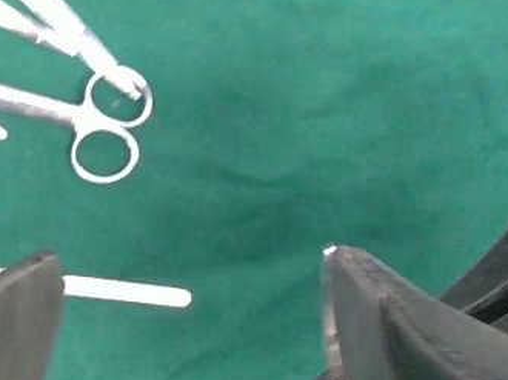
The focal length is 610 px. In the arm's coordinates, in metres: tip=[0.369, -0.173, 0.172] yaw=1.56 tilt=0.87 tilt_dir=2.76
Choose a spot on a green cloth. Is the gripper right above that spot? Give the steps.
Green cloth: at (370, 85)
Spot straight below the gripper: (80, 200)
Gap right in the picture ≈ 0.166 m
Gap up in the picture ≈ 0.060 m
Picture right, in the arm's axes = (cos(yaw), sin(yaw)) = (cos(1.56), sin(1.56)) = (0.011, 1.000)
Picture up, in the arm's axes = (-sin(yaw), cos(yaw)) = (-1.000, 0.011)
Move = gap right × picture right + gap up × picture up = 0.166 × (0.011, 1.000) + 0.060 × (-1.000, 0.011) = (-0.058, 0.167) m
New position = tip + move = (0.369, -0.173) + (-0.058, 0.167) = (0.311, -0.006) m
Distance to move = √((-0.058)² + 0.167²) = 0.177 m
Lined up (within 0.02 m)? 0.177 ≥ 0.02, so no
